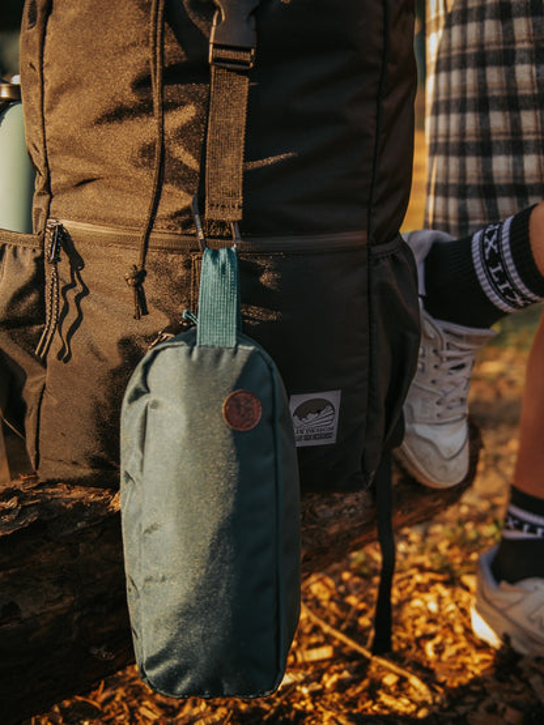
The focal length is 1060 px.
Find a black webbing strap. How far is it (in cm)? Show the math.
Pixel: (386, 555)
Endpoints: (383, 652), (386, 451)
Apparent size = sqrt((386 - 383)^2 + (652 - 451)^2) = 201 px
Real size ≈ 16.0 cm
Depth = focal length * real size / apparent size = 1060 * 16.0 / 201 = 84.4 cm
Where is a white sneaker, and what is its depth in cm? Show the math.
Pixel: (440, 389)
Endpoints: (437, 486), (440, 233)
Apparent size = sqrt((440 - 437)^2 + (486 - 233)^2) = 253 px
Real size ≈ 20.5 cm
Depth = focal length * real size / apparent size = 1060 * 20.5 / 253 = 85.9 cm
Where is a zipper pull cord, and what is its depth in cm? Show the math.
Pixel: (54, 286)
Endpoints: (42, 359), (55, 220)
Apparent size = sqrt((55 - 42)^2 + (359 - 220)^2) = 140 px
Real size ≈ 9.3 cm
Depth = focal length * real size / apparent size = 1060 * 9.3 / 140 = 70.4 cm
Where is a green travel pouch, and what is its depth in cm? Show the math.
Pixel: (212, 507)
Endpoints: (208, 248), (212, 695)
Apparent size = sqrt((212 - 208)^2 + (695 - 248)^2) = 447 px
Real size ≈ 26.5 cm
Depth = focal length * real size / apparent size = 1060 * 26.5 / 447 = 62.8 cm
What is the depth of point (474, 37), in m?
0.873
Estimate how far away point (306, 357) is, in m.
0.709
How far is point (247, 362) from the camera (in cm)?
62.9
